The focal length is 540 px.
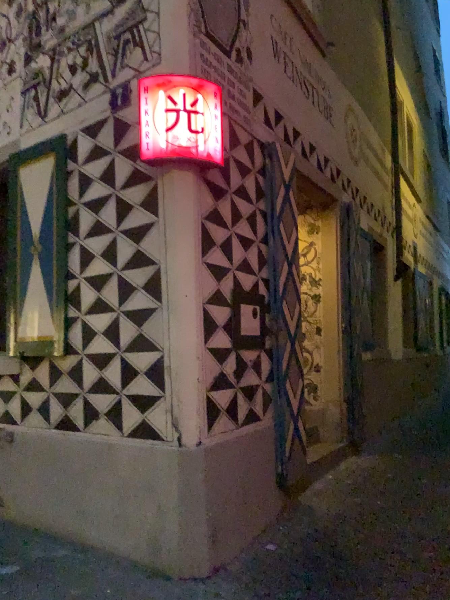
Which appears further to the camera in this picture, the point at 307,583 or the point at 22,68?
the point at 22,68

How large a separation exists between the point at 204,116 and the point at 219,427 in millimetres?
1944

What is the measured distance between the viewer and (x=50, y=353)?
3.98 metres

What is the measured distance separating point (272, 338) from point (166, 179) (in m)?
1.49

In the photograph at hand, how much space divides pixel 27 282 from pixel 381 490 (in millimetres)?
3278

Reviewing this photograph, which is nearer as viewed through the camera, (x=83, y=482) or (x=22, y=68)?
(x=83, y=482)

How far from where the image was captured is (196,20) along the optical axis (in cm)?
342

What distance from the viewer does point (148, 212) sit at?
3426mm

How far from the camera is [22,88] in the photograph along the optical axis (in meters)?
4.45

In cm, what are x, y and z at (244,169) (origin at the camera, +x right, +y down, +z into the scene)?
(14, -94, 387)

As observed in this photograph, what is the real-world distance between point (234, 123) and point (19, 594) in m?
3.17

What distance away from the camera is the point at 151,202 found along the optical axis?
11.3 feet

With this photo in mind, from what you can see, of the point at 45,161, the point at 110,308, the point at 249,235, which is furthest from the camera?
the point at 45,161

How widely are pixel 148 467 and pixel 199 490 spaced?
1.19 feet

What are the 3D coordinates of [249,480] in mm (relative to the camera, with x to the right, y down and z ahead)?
(167, 1215, 3608)

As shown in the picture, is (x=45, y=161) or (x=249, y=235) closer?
(x=249, y=235)

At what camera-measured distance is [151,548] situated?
320 cm

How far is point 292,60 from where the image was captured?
4961mm

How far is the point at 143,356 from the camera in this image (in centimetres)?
337

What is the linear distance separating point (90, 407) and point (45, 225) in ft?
4.68

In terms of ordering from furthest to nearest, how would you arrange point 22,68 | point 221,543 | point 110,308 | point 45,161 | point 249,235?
point 22,68, point 45,161, point 249,235, point 110,308, point 221,543

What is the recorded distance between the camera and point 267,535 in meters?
3.58

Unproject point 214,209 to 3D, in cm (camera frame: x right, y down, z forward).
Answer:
(-7, -59, 350)
